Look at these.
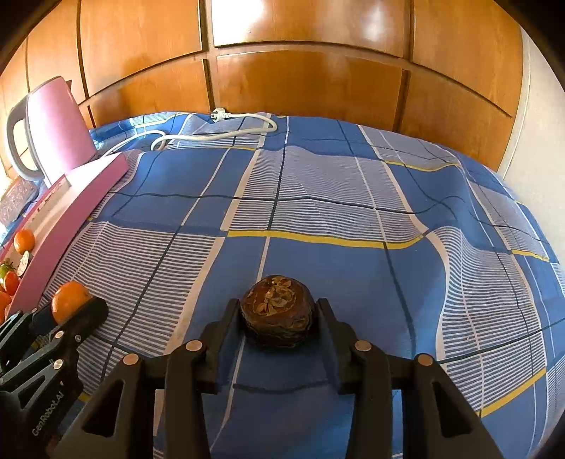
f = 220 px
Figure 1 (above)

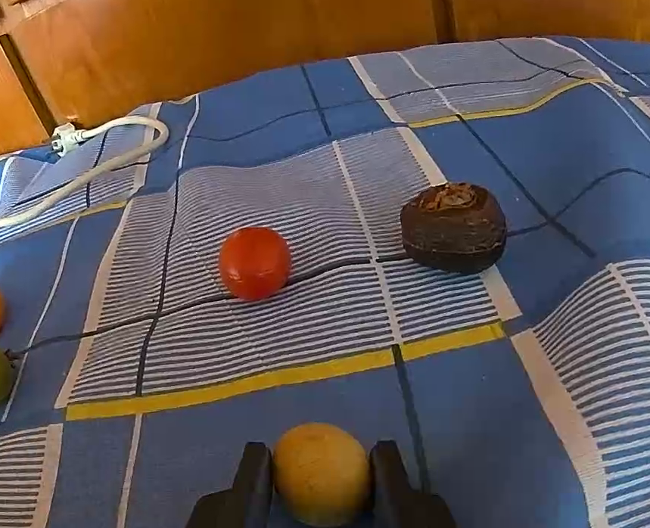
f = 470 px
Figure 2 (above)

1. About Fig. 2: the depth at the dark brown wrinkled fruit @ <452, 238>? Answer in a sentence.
Judging by eye, the dark brown wrinkled fruit @ <452, 238> is 0.162 m from the camera.
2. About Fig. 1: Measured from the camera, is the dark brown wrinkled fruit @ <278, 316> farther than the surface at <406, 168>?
No
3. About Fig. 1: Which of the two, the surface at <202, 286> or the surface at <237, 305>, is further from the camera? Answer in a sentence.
Between the surface at <237, 305> and the surface at <202, 286>, the one that lies farther from the camera is the surface at <202, 286>.
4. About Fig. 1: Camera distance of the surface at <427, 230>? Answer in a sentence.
Relative to the camera, the surface at <427, 230> sits at a depth of 0.164 m.
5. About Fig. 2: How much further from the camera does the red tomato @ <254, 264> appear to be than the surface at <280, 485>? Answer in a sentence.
Along the optical axis, the red tomato @ <254, 264> is offset behind the surface at <280, 485> by 0.068 m.
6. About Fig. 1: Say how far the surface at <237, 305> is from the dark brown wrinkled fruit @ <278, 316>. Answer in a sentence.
The Euclidean distance from the surface at <237, 305> to the dark brown wrinkled fruit @ <278, 316> measures 0.023 m.
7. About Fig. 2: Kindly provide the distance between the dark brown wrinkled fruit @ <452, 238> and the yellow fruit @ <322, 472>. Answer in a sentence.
The dark brown wrinkled fruit @ <452, 238> and the yellow fruit @ <322, 472> sit about 0.096 m from each other.
